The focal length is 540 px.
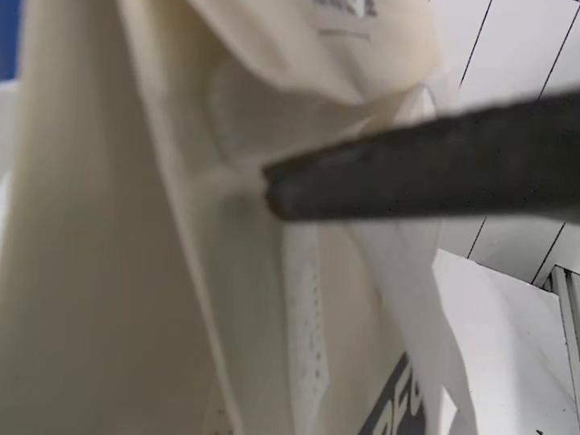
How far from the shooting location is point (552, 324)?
51.9 cm

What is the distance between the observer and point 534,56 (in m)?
0.55

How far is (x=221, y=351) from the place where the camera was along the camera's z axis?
7.0 centimetres

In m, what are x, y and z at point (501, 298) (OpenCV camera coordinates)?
(0.213, 0.077, 0.536)

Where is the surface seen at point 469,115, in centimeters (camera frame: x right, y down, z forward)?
(1.6, -0.8, 4.8)

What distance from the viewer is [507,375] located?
441 millimetres

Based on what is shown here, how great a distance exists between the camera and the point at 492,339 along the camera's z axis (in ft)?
1.57

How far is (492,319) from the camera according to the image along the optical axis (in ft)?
1.65

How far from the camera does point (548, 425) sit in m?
0.40

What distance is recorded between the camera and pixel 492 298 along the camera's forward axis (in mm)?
532

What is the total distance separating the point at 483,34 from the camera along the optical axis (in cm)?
56.2
